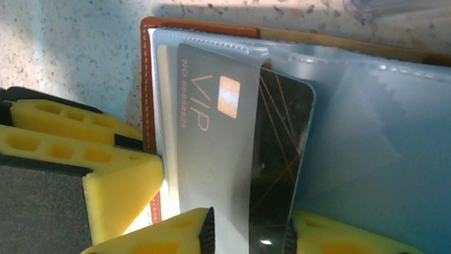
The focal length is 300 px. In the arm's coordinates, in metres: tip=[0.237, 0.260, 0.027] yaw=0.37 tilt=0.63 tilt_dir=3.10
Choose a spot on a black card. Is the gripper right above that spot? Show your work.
Black card: at (279, 147)
Spot straight below the gripper: (253, 216)
Gap right in the picture ≈ 0.009 m
Gap up in the picture ≈ 0.026 m
Picture right, in the arm's axes = (cos(yaw), sin(yaw)) = (cos(0.37), sin(0.37)) = (0.932, 0.362)
Picture up, in the arm's axes = (-sin(yaw), cos(yaw)) = (-0.362, 0.932)
Move = gap right * picture right + gap up * picture up = 0.009 * (0.932, 0.362) + 0.026 * (-0.362, 0.932) = (-0.001, 0.027) m
Goal = tip + move = (0.237, 0.260) + (-0.001, 0.027) = (0.236, 0.287) m
Distance to move = sqrt((-0.001)^2 + 0.027^2) = 0.027 m
Lined up (within 0.02 m)? 0.027 >= 0.02, so no
